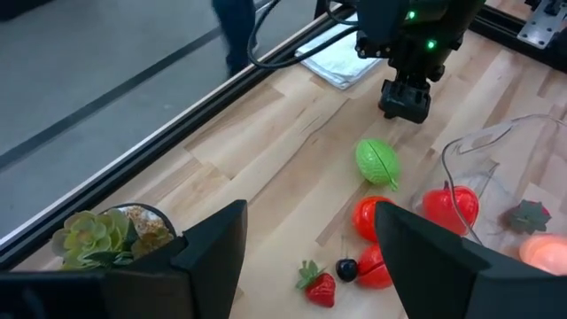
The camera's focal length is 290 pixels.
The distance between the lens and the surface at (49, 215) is 32.7 cm.
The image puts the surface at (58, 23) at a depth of 181.2 cm.
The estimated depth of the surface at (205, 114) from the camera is 41.7 cm.
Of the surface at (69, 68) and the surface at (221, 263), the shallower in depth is the surface at (221, 263).
